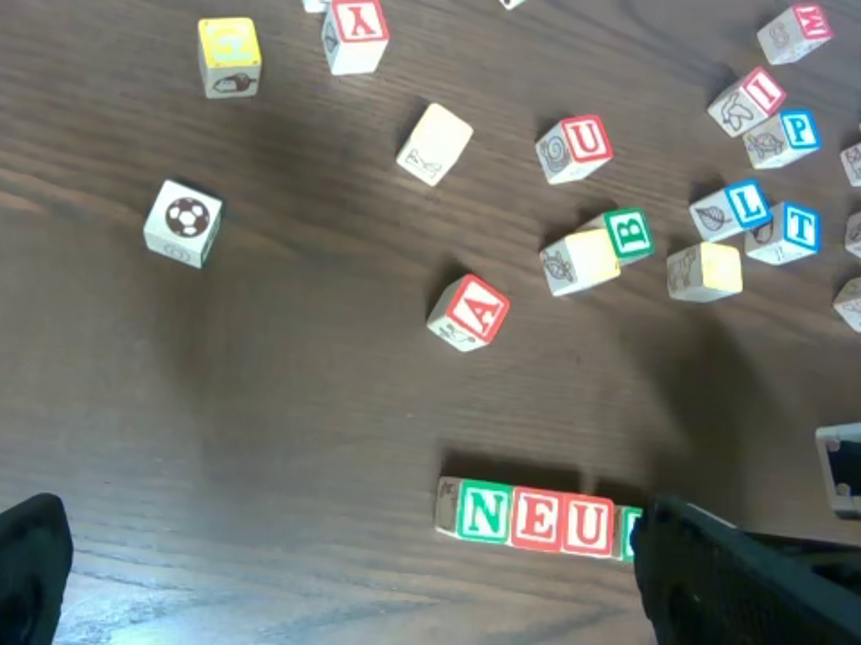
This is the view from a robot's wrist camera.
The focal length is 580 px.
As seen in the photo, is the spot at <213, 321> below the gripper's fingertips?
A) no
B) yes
A)

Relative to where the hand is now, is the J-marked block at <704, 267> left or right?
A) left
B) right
B)

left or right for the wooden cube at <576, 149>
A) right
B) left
A)

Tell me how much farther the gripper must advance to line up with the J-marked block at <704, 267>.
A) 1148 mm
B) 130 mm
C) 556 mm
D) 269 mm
D)

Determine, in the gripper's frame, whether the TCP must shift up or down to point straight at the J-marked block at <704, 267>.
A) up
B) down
B)

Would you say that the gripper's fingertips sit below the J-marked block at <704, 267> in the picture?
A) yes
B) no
A)

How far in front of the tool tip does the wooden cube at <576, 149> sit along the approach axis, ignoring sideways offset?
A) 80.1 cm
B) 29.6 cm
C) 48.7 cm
B)

